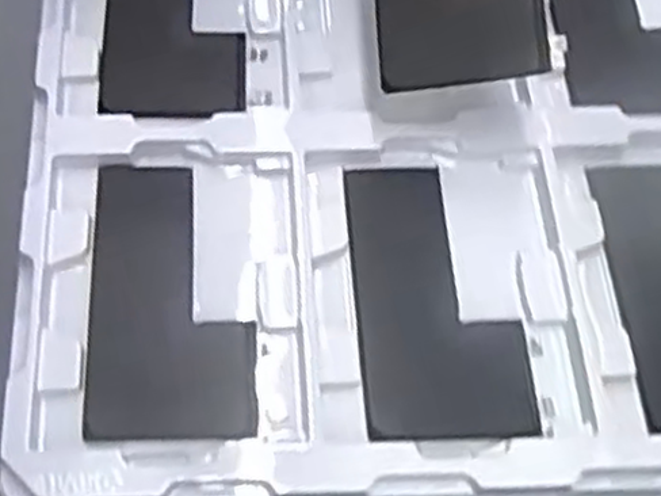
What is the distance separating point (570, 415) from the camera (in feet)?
1.19

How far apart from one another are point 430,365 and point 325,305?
4.4 cm

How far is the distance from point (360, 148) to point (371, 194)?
0.063 feet

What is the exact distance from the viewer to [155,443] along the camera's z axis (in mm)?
345

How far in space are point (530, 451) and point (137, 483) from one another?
0.445ft

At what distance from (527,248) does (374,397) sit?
0.280 feet

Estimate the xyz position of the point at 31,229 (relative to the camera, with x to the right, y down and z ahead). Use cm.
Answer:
(-11.6, -0.7, 36.3)

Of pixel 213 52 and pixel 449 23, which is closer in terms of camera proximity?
pixel 449 23

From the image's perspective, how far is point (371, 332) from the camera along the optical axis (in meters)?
0.37

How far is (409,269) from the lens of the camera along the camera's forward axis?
383 mm

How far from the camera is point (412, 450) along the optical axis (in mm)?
345

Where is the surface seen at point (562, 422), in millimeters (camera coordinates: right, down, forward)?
(81, 60, 362)

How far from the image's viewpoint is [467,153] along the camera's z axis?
39.7 centimetres

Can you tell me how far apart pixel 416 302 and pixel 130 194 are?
12.1 cm

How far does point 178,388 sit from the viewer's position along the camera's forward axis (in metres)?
0.35

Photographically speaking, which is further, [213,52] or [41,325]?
[213,52]

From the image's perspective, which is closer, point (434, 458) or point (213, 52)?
point (434, 458)

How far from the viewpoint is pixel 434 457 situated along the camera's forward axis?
0.35 m

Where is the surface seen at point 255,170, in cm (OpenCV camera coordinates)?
(-3.1, -3.2, 38.7)

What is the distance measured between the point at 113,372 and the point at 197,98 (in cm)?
12.0

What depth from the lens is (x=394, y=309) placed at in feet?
1.24
